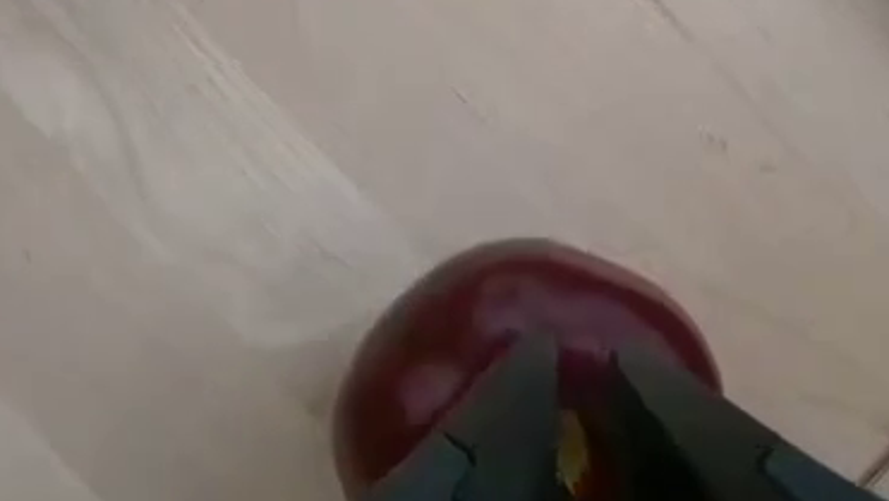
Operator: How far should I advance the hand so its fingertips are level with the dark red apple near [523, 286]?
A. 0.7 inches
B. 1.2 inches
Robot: A
